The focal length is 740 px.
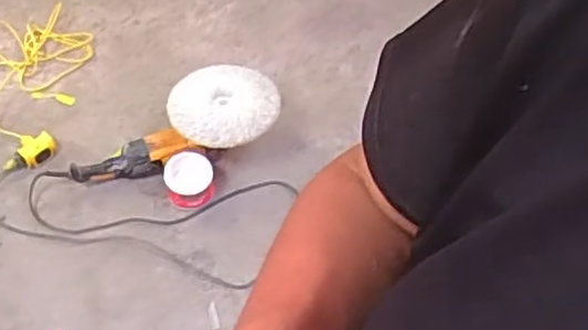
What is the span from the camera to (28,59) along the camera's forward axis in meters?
1.821

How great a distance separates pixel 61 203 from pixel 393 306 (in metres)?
1.369

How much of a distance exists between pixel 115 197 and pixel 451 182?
136.5cm

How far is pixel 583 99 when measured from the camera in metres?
0.272

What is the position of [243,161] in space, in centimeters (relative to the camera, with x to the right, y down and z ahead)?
(-11.8, -0.7, 166.4)

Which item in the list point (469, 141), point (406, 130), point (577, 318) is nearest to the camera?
point (577, 318)

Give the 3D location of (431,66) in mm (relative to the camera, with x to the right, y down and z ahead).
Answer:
(65, -48, 383)

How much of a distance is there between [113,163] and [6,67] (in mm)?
464

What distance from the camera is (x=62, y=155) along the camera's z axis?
165.9 cm

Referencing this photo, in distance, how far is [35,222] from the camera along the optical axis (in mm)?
1559

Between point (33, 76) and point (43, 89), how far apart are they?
5.4 centimetres

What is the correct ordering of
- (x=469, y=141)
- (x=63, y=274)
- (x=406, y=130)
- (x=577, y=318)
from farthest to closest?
(x=63, y=274) → (x=406, y=130) → (x=469, y=141) → (x=577, y=318)

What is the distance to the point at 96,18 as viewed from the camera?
6.361 ft

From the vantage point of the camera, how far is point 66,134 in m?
1.701

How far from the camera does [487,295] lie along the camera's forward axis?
0.290 metres

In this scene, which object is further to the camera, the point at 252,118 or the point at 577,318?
the point at 252,118

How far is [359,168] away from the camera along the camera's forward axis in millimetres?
458

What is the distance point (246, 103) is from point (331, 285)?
121.9cm

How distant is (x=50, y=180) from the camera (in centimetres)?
158.3

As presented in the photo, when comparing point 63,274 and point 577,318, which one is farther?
point 63,274

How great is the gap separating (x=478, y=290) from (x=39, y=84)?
166.3cm

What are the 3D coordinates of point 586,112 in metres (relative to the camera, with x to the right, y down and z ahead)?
(0.094, -0.017, 0.269)
